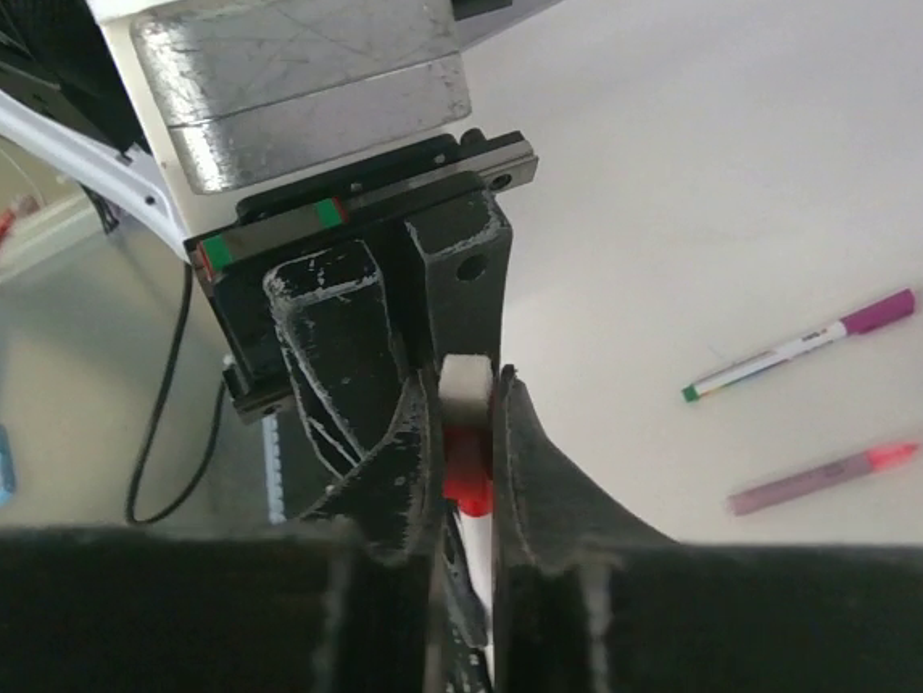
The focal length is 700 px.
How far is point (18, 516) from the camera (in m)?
0.60
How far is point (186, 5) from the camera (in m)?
0.09
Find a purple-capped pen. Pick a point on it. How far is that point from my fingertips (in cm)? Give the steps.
Where the fingertips would meet: pixel (471, 392), depth ~ 14.9 cm
Purple-capped pen: pixel (893, 308), depth ~ 39.7 cm
Forward = object depth - fingertip depth = 39.7 - 14.9 = 24.8 cm
Right of the fingertips ~ 24.0 cm
Down from the fingertips ~ -1.9 cm
Total distance = sqrt(forward**2 + right**2 + down**2) = sqrt(24.8**2 + 24.0**2 + (-1.9)**2) = 34.6 cm
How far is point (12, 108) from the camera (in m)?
0.38
